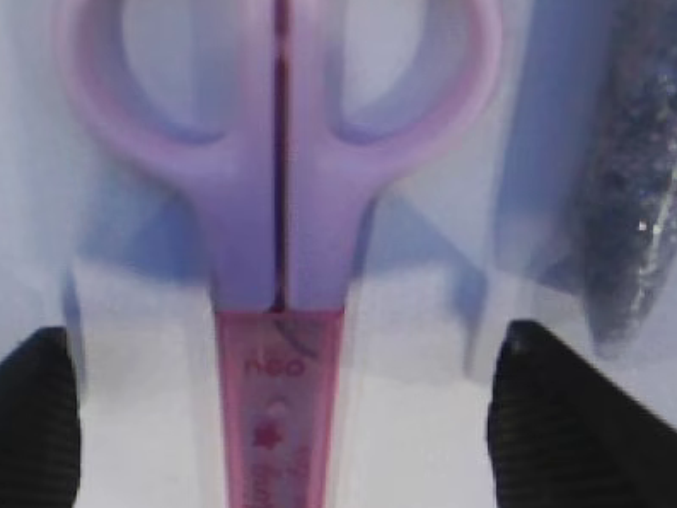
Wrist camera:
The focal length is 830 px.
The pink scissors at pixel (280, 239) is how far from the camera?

It's roughly 0.111 m from the lens.

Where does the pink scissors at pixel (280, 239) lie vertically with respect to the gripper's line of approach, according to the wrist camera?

You need 0.019 m up.

